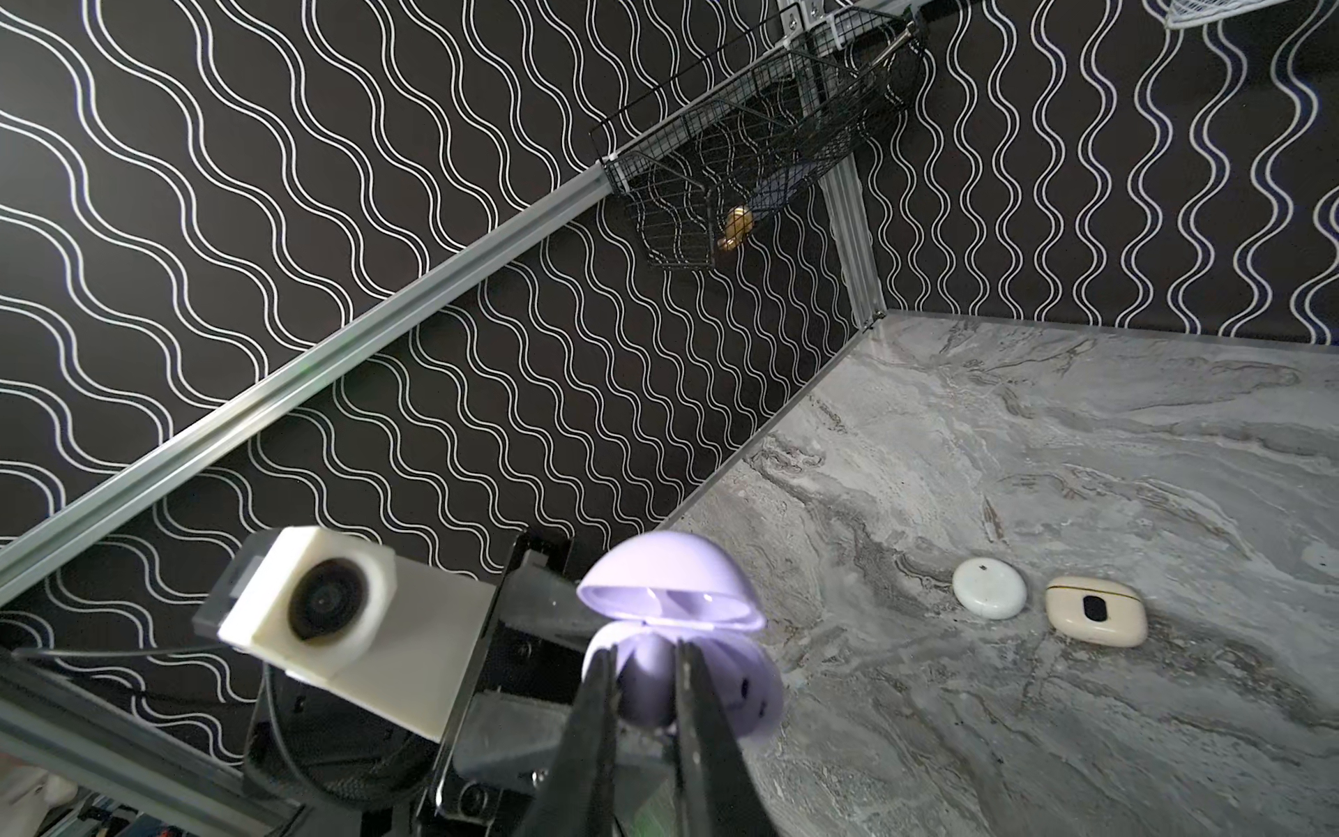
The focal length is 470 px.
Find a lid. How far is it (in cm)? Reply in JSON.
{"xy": [667, 579], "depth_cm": 10.6}
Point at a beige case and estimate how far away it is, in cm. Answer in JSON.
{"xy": [1123, 629], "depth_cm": 32.5}
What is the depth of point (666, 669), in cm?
8.4
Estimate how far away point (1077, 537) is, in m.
0.398
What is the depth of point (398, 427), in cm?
48.5
